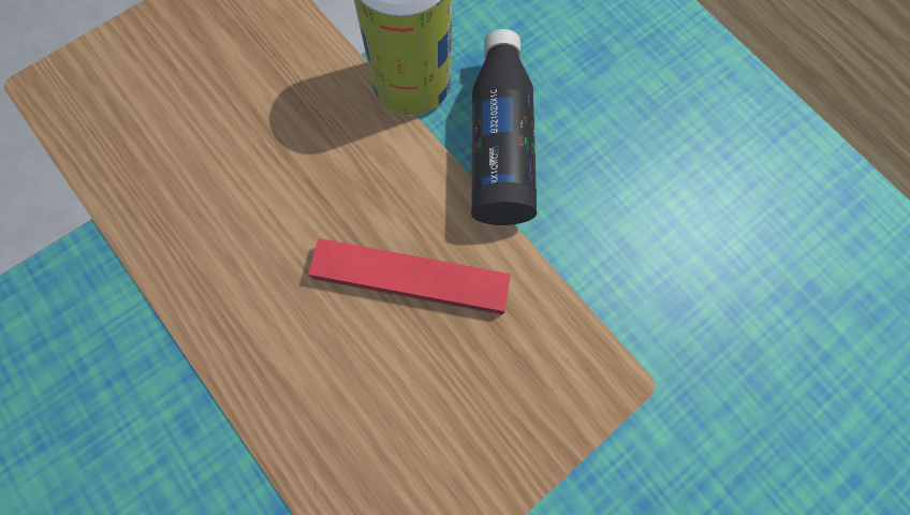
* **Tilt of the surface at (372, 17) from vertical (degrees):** 0 deg
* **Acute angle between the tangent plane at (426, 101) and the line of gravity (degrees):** 0 deg
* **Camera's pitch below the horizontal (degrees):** 74 deg
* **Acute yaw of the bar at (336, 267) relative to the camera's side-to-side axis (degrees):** 11 deg
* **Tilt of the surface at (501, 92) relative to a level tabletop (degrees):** 9 deg
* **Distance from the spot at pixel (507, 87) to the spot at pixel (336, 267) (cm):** 18.5 centimetres
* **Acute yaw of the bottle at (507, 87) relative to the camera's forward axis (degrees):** 4 deg
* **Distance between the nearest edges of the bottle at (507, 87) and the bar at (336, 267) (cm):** 3.8 centimetres
